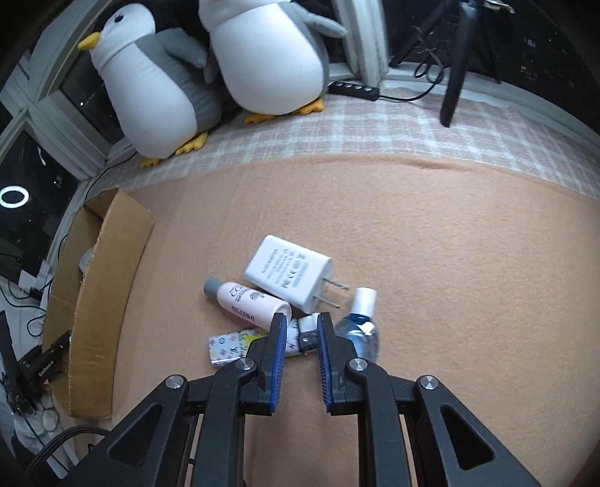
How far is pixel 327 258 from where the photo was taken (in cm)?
13.6

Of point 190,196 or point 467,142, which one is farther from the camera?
point 190,196

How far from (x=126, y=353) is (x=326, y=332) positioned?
22.0cm

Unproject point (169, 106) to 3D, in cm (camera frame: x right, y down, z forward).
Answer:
(-17.0, -19.8, 21.3)

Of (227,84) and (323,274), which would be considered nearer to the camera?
(323,274)

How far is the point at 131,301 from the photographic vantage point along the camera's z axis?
200 mm

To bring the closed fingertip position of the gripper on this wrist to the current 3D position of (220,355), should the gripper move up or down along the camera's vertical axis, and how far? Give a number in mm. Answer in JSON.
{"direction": "down", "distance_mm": 28}

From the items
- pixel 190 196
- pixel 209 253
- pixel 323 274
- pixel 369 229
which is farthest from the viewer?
pixel 190 196

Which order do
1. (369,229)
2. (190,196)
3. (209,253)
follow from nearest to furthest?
(369,229), (209,253), (190,196)

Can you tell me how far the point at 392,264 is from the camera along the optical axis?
147 mm

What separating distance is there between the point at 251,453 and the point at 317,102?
35.2cm

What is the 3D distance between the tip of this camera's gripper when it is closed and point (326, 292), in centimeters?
3.2

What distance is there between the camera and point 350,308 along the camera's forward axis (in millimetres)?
143

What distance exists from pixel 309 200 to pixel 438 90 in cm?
26.1

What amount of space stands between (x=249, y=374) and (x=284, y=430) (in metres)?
0.087

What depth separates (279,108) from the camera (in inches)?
9.07

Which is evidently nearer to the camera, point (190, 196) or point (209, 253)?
point (209, 253)

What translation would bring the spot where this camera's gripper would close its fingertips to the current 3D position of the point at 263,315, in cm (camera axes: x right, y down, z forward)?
(-2.3, -0.5, 0.0)

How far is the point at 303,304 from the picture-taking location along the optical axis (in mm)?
129

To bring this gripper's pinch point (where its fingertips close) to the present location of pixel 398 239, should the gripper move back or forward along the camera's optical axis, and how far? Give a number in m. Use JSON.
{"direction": "forward", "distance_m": 0.022}

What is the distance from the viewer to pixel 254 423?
12.7 cm

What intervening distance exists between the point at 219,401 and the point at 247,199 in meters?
0.178

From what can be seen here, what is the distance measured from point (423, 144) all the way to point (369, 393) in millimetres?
217

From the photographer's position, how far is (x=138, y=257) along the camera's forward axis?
21.3 cm

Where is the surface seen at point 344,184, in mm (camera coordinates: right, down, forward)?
(36, -62, 182)

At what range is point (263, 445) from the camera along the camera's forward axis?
11.9 centimetres

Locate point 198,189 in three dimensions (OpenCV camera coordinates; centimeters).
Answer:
(-11.4, -8.0, 23.3)
